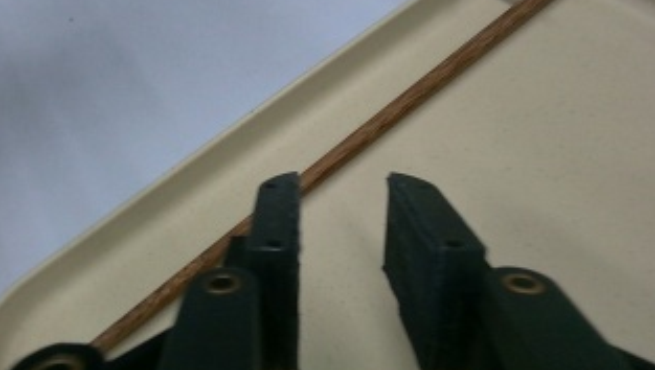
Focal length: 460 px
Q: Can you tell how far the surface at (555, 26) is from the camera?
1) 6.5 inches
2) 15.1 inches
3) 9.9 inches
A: 1) 6.5 inches
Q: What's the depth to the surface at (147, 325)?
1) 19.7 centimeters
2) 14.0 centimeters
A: 2) 14.0 centimeters
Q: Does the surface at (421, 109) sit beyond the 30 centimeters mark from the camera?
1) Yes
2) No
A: 2) No
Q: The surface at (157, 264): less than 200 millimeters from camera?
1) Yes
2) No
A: 1) Yes
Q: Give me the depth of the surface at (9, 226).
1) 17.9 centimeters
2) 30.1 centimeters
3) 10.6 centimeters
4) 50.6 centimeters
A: 1) 17.9 centimeters
